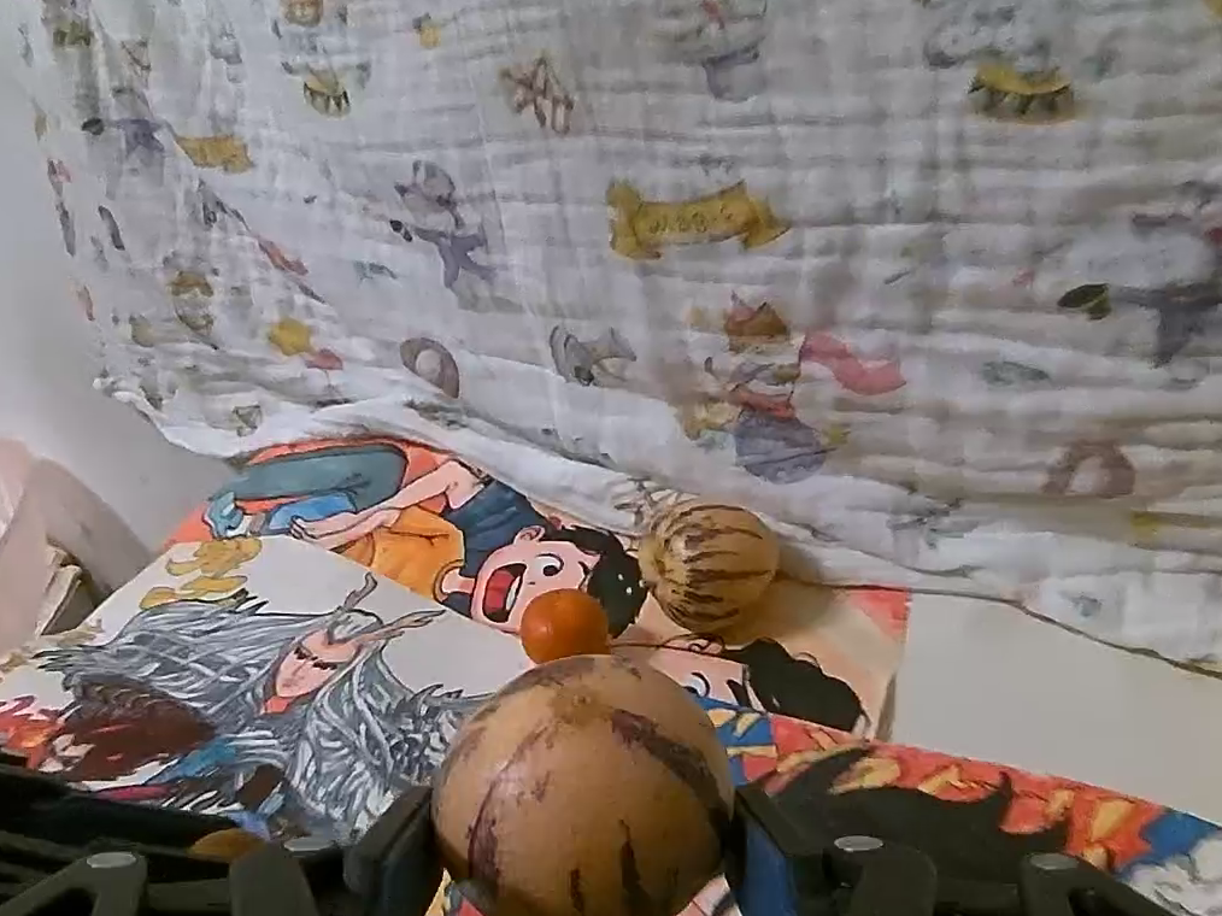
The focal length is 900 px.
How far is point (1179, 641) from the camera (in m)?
0.300
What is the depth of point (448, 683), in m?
0.356
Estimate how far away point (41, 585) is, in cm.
83.8
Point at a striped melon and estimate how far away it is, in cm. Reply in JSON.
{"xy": [583, 800], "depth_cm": 11.9}
